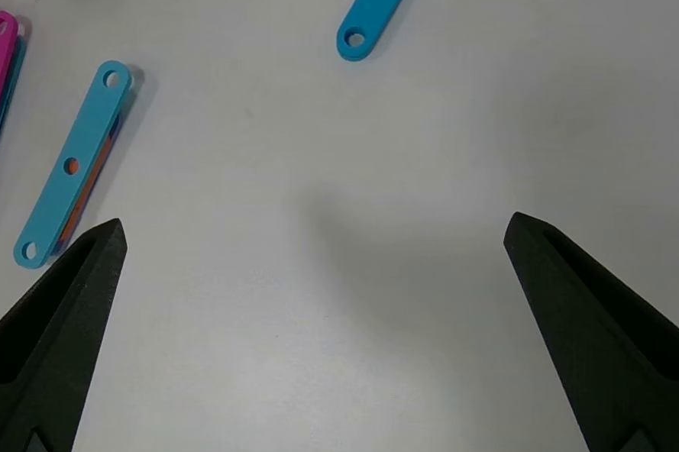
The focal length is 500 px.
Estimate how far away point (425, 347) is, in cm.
22.1
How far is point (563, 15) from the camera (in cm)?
21.7
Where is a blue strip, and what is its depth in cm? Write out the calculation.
Position in the image: (356, 24)
Edges: (354, 1), (388, 20)
Span in the image = √((388 - 354)² + (20 - 1)²) = 39 px
True span ≈ 1.9 cm
Distance from the camera = focal length × true span / span in the image = 500 × 1.9 / 39 = 24.4 cm
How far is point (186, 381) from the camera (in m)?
0.248
